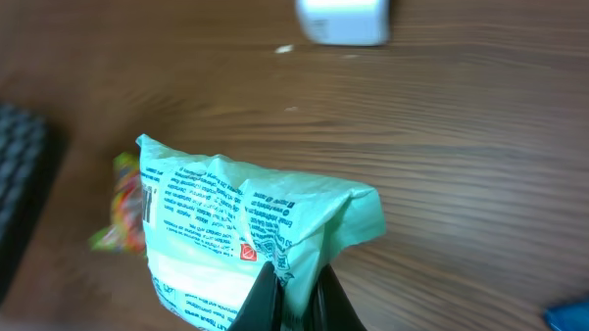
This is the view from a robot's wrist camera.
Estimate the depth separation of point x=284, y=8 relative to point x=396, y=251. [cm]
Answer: It's 12.7 centimeters farther away.
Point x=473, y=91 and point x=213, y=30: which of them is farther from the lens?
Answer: Point x=213, y=30, I'd say.
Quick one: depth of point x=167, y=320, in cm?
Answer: It's roughly 38.3 centimeters from the lens.
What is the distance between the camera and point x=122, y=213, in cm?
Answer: That's 37.8 centimeters.
